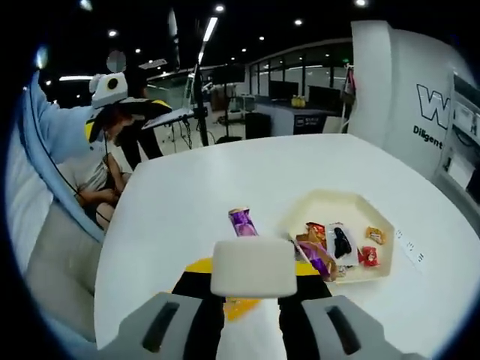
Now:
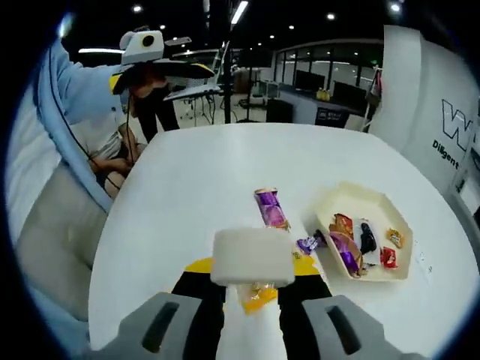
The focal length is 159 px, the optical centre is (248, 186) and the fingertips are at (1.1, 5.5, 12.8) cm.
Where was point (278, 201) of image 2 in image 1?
[250, 219]
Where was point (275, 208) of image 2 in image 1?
[246, 225]
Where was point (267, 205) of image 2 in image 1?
[239, 223]
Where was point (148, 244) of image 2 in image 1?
[141, 266]
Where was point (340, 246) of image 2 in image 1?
[310, 254]
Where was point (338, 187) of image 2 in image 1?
[309, 196]
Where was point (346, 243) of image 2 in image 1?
[315, 250]
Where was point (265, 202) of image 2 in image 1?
[238, 221]
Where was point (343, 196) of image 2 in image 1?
[316, 204]
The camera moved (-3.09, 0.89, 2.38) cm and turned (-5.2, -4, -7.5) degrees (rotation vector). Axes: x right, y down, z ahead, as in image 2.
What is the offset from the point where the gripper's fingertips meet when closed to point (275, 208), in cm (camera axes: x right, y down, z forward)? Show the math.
In image 1: (246, 225)
Lens distortion: small
Corrected for the turn = (246, 225) rotated by (5.2, 4, 7.5) degrees = (253, 210)
Disparity in x = 253 - 275 = -22 px
Pixels from centre = 253 - 248 = 5 px
Depth = (focal length · move right - pixels from centre · move ahead) / disparity = (159 · (-3.09) - 5 · 2.38) / (-22) = (-491.31 - 11.9) / (-22) = -503.21 / (-22) = 22.9 cm
Right of the camera = (x - centre x) · depth / focal length = (275 - 248) · 22.9 / 159 = 3.9 cm
Down from the camera = (y - centre y) · depth / focal length = (208 - 186) · 22.9 / 159 = 3.2 cm
From the fingertips = (right, down, depth) - fingertips = (3.9, 3.2, 22.9) - (1.1, 5.5, 12.8) = (2.8, -2.3, 10.1) cm
Between the fingers? no
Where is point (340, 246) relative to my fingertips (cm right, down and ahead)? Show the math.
In image 1: (310, 254)
Lens distortion: too large to triangulate
Depth ≈ 16.4 cm
Right of the camera ≈ 11.5 cm
Down from the camera ≈ 7.4 cm
From the fingertips = (right, down, depth) - fingertips = (11.5, 7.4, 16.4) - (1.1, 5.5, 12.8) = (10.4, 1.9, 3.6) cm
Between the fingers? no
